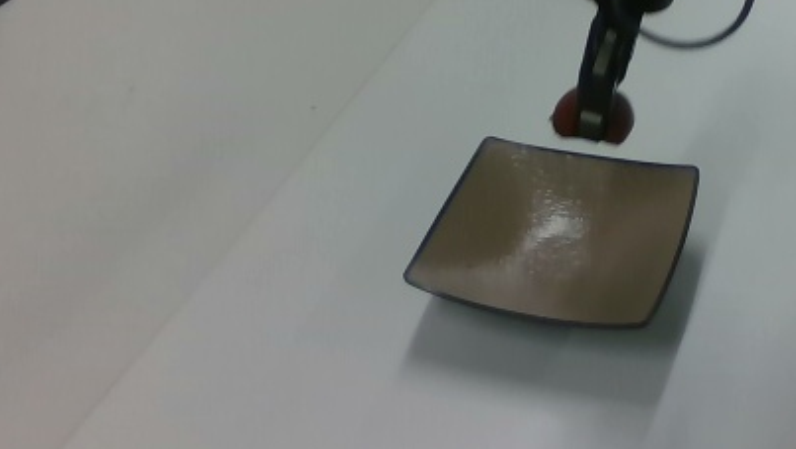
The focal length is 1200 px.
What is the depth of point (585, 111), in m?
0.93
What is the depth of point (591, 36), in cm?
89.6
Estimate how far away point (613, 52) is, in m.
0.88
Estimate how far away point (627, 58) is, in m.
0.90
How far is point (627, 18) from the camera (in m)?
0.87
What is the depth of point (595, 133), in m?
0.94
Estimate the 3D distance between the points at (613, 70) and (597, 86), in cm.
2.5
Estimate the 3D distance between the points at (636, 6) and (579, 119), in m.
0.12
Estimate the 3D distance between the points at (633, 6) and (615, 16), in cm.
1.5
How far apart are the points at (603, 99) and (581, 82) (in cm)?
2.4
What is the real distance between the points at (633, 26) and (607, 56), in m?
0.04
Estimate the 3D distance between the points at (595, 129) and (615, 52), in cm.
7.8
